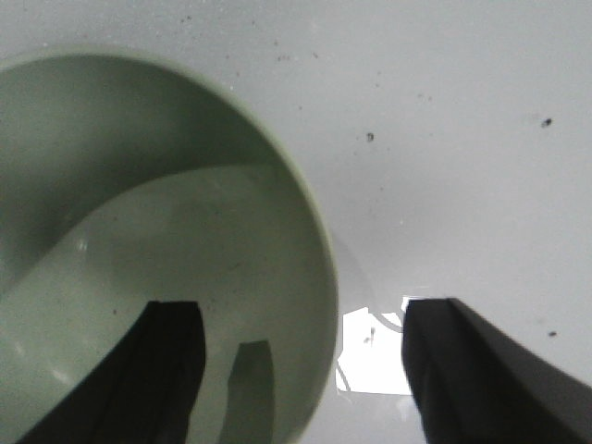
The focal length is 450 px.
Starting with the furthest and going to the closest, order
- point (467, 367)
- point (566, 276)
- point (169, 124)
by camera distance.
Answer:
1. point (566, 276)
2. point (169, 124)
3. point (467, 367)

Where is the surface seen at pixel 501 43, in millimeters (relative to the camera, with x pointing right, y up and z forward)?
(80, 64, 177)

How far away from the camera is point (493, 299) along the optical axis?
182 millimetres

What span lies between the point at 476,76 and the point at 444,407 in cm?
13.5

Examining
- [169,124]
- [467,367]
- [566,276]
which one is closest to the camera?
[467,367]

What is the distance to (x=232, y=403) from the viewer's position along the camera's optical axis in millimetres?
180

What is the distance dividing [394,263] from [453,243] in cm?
2.4

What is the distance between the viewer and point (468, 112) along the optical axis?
178 mm

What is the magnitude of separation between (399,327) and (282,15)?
0.131m

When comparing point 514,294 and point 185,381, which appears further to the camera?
point 514,294

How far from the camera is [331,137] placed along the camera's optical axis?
179mm

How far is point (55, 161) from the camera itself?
0.530 feet

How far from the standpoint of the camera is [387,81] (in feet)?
0.582

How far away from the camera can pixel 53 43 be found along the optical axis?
0.586 ft

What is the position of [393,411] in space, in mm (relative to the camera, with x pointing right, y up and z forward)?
(41, -81, 187)

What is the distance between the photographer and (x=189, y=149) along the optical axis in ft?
0.555

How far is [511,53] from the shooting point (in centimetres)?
17.7

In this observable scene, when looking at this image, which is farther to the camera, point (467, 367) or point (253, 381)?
point (253, 381)

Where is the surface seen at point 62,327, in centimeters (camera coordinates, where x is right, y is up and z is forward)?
(-9.0, -4.6, 18.0)

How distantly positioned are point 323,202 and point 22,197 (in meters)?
0.110

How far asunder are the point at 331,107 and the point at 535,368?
12.2 cm

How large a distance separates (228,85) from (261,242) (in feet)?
0.205
